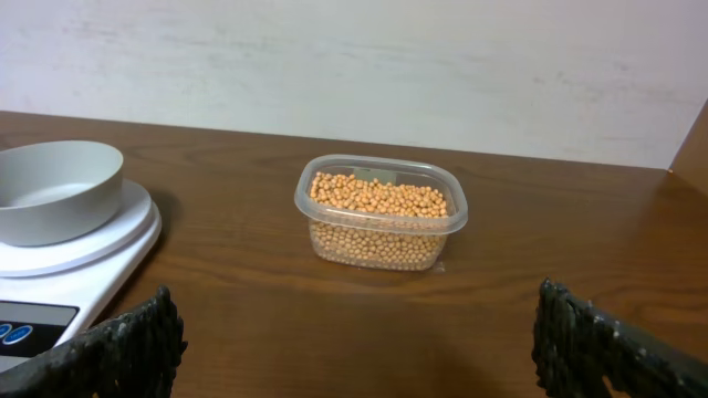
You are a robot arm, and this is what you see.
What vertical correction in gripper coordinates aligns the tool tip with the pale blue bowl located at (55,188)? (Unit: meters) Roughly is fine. down by 0.06 m
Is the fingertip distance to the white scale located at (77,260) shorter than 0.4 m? yes
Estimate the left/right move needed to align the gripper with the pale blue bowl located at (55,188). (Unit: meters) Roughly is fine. left by 0.29 m
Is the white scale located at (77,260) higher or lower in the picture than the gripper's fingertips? higher
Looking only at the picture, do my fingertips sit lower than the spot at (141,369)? no
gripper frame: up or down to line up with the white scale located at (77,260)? down
